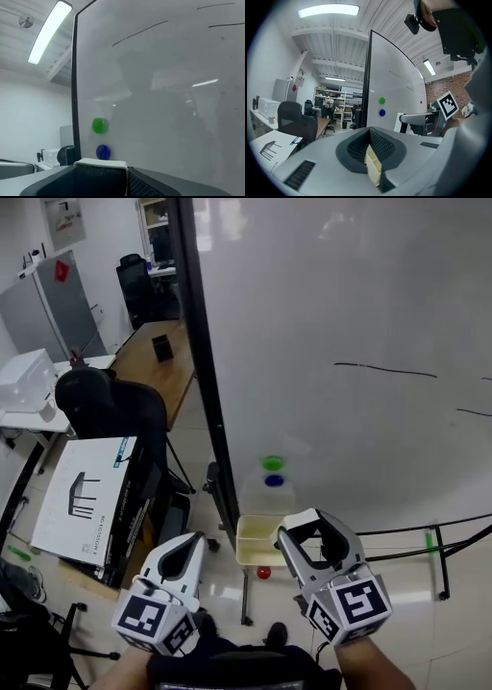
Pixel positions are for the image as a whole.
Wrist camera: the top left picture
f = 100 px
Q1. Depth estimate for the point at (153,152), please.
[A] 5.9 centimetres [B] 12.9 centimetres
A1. B

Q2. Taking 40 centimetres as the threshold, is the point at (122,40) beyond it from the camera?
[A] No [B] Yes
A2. A

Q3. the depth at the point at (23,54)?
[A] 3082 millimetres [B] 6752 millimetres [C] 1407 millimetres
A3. C

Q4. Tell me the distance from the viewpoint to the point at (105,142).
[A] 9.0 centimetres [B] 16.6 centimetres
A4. B

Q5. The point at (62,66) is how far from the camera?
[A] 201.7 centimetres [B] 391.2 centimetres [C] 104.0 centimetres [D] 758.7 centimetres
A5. A

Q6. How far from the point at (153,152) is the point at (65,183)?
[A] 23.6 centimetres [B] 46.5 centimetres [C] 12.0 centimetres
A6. C

